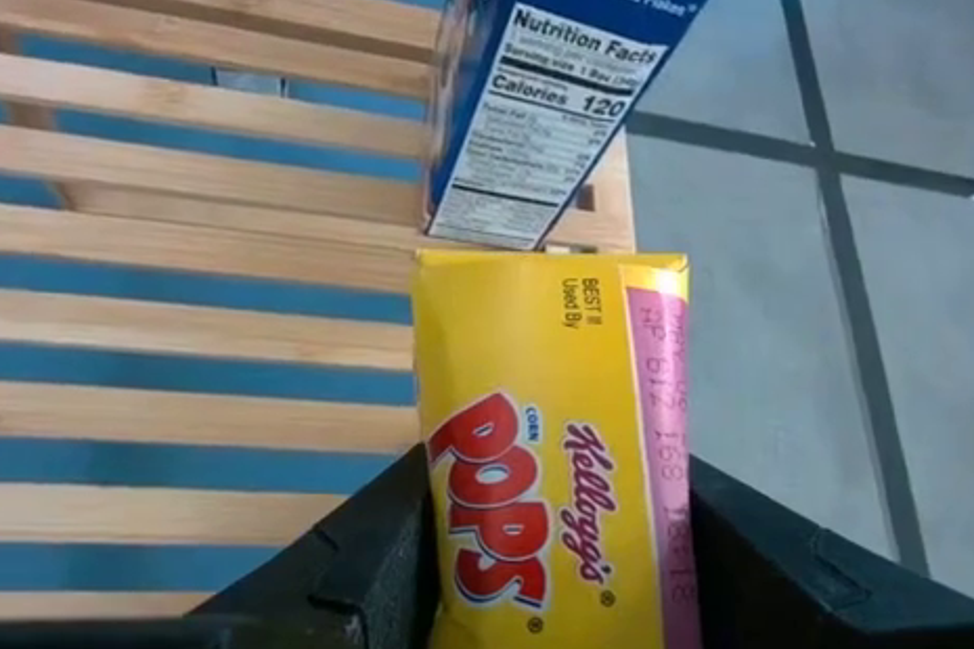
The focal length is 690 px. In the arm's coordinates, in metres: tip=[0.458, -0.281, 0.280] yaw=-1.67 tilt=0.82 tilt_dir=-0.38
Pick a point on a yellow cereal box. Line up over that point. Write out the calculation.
Yellow cereal box: at (556, 513)
Where the gripper would land: (562, 480)
Gap right in the image ≈ -0.010 m
Gap up in the image ≈ -0.011 m
Image right, in the arm's axes = (cos(yaw), sin(yaw)) = (cos(-1.67), sin(-1.67)) = (-0.099, -0.995)
Image up, in the arm's axes = (-sin(yaw), cos(yaw)) = (0.995, -0.099)
Move = gap right × image right + gap up × image up = -0.010 × (-0.099, -0.995) + (-0.011) × (0.995, -0.099) = (-0.010, 0.011) m
Target = tip + move = (0.458, -0.281) + (-0.010, 0.011) = (0.448, -0.270) m
Length of the move = √((-0.010)² + 0.011²) = 0.015 m
Lined up before moving (within 0.02 m)? 0.015 < 0.02, so yes
